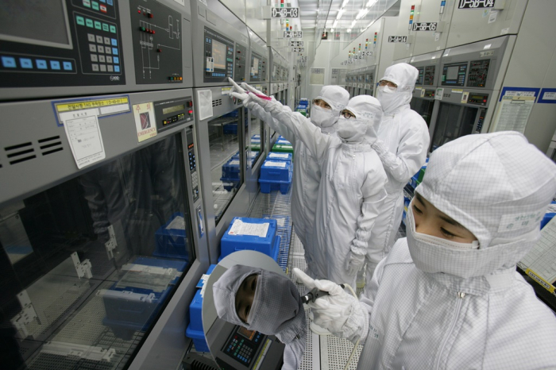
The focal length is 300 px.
Measured from the camera, the farther of the worker in white coverall near (x=395, y=156) and the point at (x=472, y=297) is the worker in white coverall near (x=395, y=156).
The distance from the point at (x=378, y=190) to the glass window panel near (x=225, y=160) is 0.901 m.
The camera sees the glass window panel near (x=225, y=160) at a depth of 1.794 m.
For the point at (x=378, y=190) versus the point at (x=45, y=286), the deeper object is the point at (x=378, y=190).
The range from the camera to the point at (x=420, y=297) is 0.761 m.
